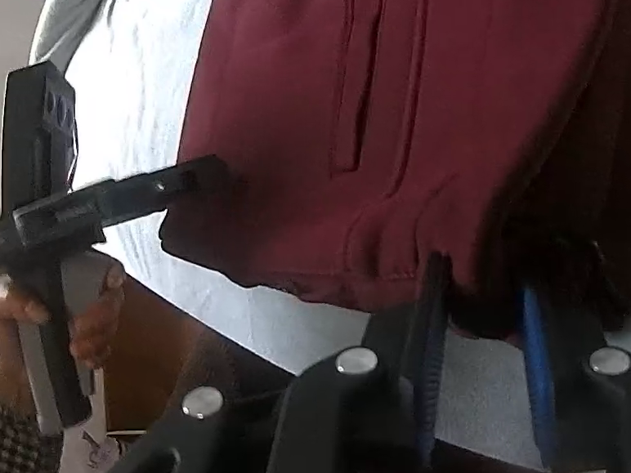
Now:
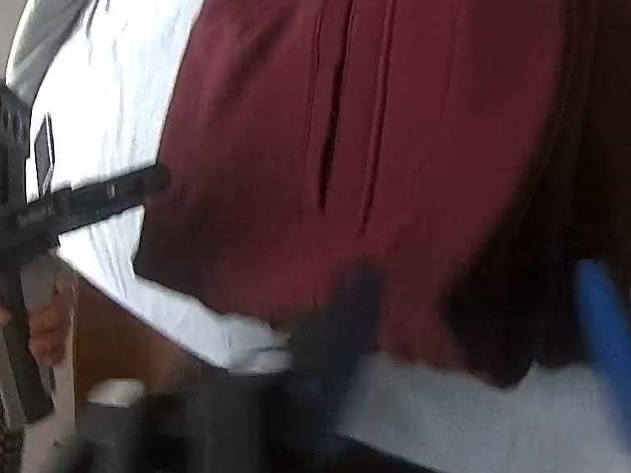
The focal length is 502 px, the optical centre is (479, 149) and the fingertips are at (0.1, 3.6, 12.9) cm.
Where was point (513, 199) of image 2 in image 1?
[551, 154]
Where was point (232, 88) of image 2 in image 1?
[261, 47]
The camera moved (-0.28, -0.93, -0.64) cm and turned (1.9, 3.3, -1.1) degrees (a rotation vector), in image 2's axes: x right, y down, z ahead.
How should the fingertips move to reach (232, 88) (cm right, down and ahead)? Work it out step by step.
In image 1: (261, 47)
Lens distortion: too large to triangulate
Estimated depth ≈ 25.3 cm
Right of the camera ≈ -13.7 cm
Down from the camera ≈ -3.4 cm
From the fingertips = (right, down, depth) - fingertips = (-13.7, -3.4, 25.3) - (0.1, 3.6, 12.9) = (-13.8, -7.0, 12.4) cm
Between the fingers? no
